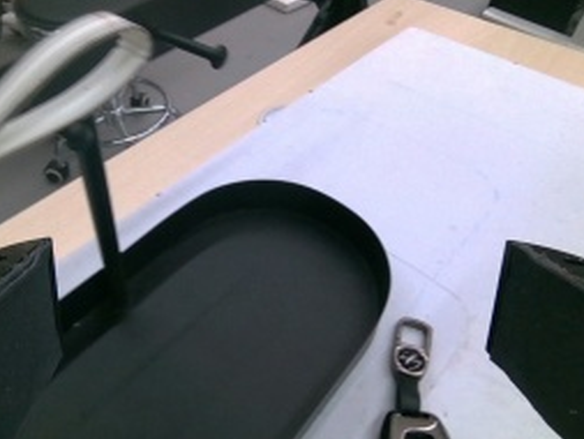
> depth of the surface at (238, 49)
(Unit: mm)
1911
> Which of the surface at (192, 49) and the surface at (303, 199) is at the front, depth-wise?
surface at (192, 49)
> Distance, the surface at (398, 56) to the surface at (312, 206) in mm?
282
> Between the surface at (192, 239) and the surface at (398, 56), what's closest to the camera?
surface at (192, 239)
